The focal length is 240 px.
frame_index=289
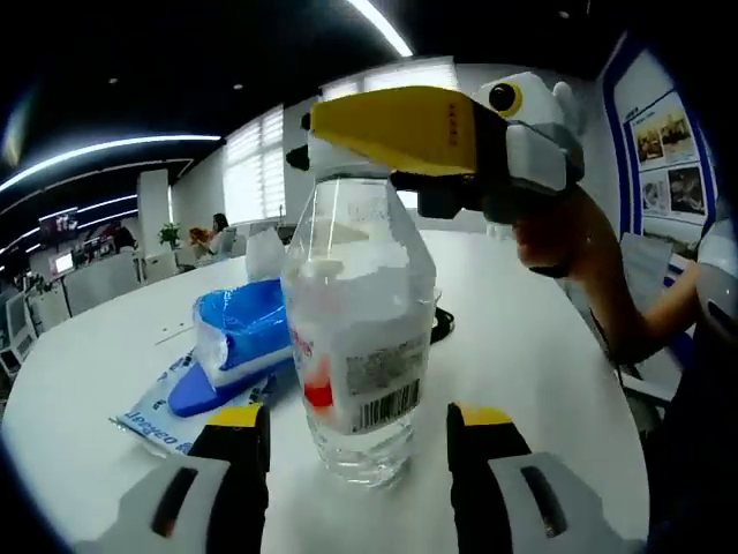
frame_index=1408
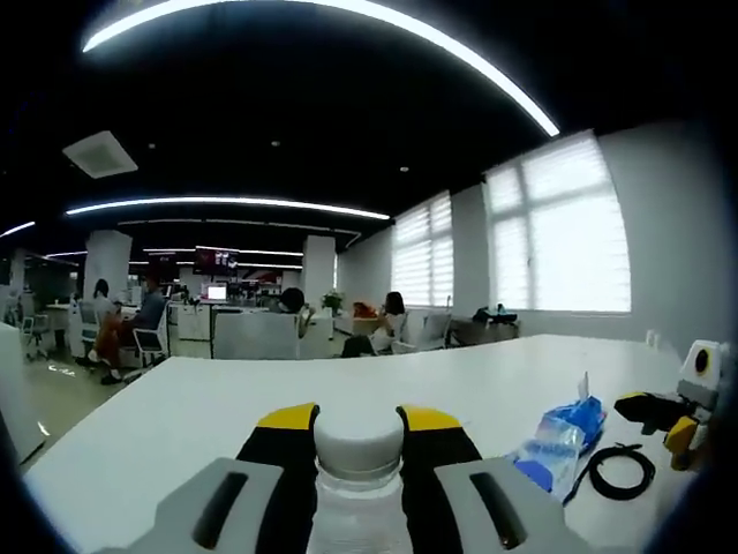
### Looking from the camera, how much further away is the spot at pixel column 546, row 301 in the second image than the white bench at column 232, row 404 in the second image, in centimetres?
159.3

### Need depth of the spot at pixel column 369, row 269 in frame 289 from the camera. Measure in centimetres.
7.4

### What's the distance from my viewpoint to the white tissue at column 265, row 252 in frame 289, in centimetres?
21.5

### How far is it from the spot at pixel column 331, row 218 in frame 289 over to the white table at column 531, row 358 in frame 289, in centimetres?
25.7

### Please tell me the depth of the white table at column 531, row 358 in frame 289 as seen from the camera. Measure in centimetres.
21.6

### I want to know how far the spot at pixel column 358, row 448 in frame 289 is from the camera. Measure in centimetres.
9.5

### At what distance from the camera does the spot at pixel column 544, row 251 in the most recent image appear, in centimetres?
205.3

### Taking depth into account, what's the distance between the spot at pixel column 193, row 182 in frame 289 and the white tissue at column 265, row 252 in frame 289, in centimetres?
607.1

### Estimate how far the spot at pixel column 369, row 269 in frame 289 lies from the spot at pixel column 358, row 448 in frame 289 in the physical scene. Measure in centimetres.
8.1

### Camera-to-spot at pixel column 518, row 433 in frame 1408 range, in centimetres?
31.3

